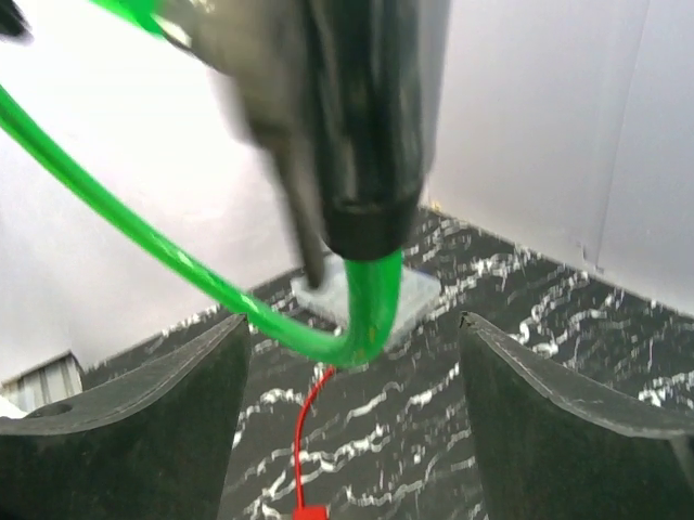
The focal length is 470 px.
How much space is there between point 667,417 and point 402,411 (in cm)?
51.2

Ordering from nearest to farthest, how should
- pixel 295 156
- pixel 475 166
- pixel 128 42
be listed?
pixel 295 156 < pixel 128 42 < pixel 475 166

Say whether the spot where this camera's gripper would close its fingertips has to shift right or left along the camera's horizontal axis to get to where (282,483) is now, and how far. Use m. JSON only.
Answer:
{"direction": "left", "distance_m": 0.065}

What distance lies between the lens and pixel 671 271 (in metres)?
0.638

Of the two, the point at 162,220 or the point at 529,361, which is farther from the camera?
the point at 162,220

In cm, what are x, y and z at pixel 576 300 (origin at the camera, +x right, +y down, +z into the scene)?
(33.7, 6.0, 67.8)

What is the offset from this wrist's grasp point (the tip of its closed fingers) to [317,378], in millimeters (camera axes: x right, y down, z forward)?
(-35, 138, 475)

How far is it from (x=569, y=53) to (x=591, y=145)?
0.130 m

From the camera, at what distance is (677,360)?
1.827 ft

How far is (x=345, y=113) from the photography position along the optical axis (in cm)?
6.2

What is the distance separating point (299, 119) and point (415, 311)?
0.618 m

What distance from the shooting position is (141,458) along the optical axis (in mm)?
75

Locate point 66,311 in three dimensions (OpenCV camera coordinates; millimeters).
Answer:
(-423, 78, 714)

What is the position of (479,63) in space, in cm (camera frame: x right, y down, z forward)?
(21.9, -32.4, 76.9)

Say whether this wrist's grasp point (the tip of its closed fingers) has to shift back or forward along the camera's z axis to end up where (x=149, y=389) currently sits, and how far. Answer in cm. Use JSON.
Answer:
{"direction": "back", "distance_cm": 6.3}

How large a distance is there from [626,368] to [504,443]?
55.9cm

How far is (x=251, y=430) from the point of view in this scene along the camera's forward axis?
0.567m

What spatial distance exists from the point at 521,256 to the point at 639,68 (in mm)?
329

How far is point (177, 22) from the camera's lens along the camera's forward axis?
6.4 centimetres

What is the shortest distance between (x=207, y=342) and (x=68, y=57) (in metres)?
0.642

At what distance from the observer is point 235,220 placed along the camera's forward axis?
2.665ft

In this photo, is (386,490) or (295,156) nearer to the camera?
(295,156)

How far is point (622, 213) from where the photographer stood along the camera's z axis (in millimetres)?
665

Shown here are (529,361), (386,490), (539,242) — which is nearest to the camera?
(529,361)

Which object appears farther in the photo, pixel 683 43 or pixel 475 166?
pixel 475 166

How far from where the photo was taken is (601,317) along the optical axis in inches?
25.15

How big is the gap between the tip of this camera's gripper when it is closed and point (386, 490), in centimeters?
39.5
